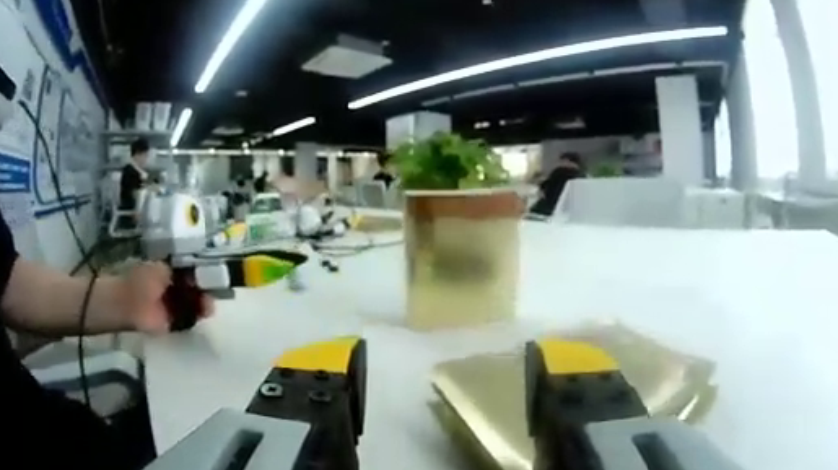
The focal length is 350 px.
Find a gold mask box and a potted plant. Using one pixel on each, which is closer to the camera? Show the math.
Gold mask box: at (480, 405), depth ≈ 15.4 cm
Potted plant: at (462, 218), depth ≈ 36.5 cm
Comparison: 15.4 < 36.5
Closer to the camera: gold mask box
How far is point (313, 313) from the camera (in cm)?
39.8
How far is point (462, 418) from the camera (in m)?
0.144
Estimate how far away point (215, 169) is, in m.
4.746
